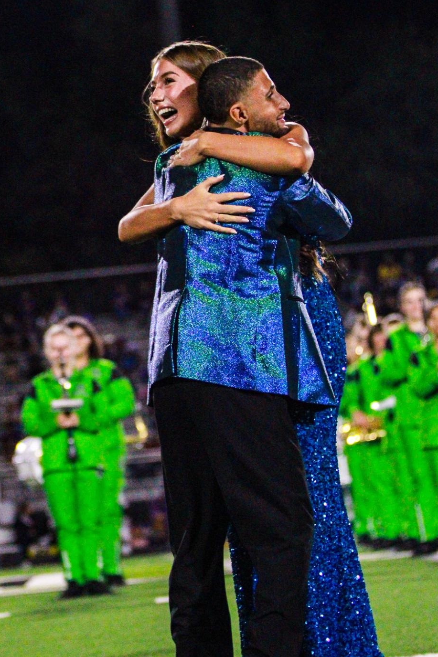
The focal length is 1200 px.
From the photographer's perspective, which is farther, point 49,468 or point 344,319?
point 344,319

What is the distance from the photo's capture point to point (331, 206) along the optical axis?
3.42m

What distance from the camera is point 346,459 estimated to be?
525 inches

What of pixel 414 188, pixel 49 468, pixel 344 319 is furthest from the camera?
pixel 414 188

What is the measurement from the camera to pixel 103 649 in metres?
5.85

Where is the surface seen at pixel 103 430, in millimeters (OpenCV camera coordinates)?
(-935, 827, 9781)

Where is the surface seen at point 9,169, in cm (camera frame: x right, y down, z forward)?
(-603, -458, 3440)

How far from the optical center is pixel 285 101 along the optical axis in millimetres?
3524

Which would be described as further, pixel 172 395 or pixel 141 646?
pixel 141 646

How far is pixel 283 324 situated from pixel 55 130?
32.1m

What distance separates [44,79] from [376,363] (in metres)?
25.4

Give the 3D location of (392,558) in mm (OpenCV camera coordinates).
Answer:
(1558, 2068, 10962)

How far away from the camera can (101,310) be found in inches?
939

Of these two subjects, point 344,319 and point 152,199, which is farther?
point 344,319

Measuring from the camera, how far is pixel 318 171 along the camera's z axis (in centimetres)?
404

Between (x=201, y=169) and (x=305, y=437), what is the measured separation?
2.76 ft

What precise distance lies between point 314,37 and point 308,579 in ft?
108

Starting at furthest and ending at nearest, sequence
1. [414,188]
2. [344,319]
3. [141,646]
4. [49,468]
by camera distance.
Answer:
1. [414,188]
2. [344,319]
3. [49,468]
4. [141,646]

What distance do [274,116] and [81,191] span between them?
101ft

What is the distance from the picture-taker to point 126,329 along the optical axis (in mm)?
24489

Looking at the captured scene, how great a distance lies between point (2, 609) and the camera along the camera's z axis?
9.07 meters

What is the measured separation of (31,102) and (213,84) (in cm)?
3245

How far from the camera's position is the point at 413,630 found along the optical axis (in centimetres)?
547
